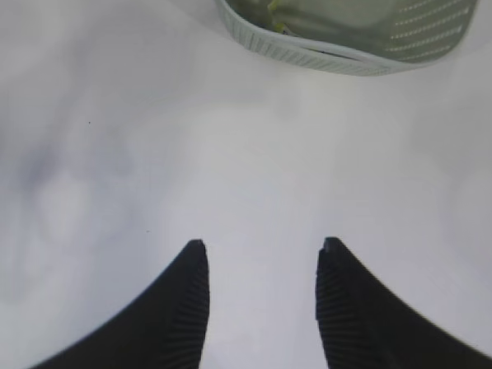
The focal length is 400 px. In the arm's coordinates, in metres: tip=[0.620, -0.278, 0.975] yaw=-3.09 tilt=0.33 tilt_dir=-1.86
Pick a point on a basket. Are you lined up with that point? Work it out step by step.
Basket: pixel (347, 49)
Where the gripper would land: (228, 173)
Gap right in the picture ≈ 0.060 m
Gap up in the picture ≈ 0.076 m
Picture right, in the arm's axes = (cos(yaw), sin(yaw)) = (cos(-3.09), sin(-3.09)) = (-0.999, -0.052)
Picture up, in the arm's axes = (-sin(yaw), cos(yaw)) = (0.052, -0.999)
Move = gap right × picture right + gap up × picture up = 0.060 × (-0.999, -0.052) + 0.076 × (0.052, -0.999) = (-0.056, -0.079) m
New position = tip + move = (0.620, -0.278) + (-0.056, -0.079) = (0.564, -0.357) m
Distance to move = √((-0.056)² + (-0.079)²) = 0.097 m
Lined up (within 0.02 m)? 0.097 ≥ 0.02, so no
